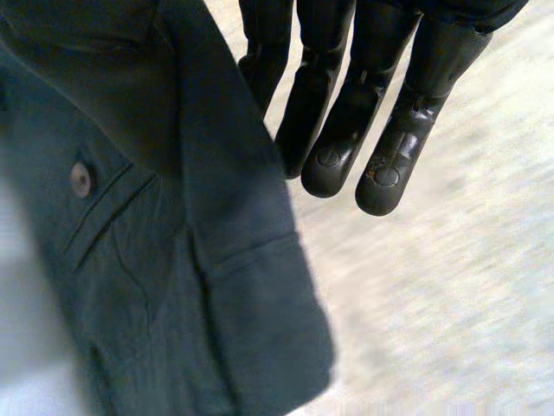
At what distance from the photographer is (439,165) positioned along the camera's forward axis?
0.549 m

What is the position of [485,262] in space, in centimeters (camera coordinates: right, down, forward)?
(32.6, 8.8, 52.2)

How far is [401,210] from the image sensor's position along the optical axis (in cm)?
55.6

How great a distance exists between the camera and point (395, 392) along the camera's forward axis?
0.534m

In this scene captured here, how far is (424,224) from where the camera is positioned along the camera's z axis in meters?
0.546

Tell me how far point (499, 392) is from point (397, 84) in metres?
0.501

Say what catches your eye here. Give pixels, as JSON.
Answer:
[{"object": "button", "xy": [80, 179]}]

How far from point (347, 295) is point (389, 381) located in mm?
148

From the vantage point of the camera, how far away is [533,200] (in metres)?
0.514

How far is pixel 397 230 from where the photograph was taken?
1.820ft

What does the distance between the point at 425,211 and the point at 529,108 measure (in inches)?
8.78

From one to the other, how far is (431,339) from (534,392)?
15.1 centimetres

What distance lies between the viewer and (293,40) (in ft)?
2.036

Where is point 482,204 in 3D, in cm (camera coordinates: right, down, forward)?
(32.6, -0.2, 53.0)

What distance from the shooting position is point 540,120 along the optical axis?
0.522m
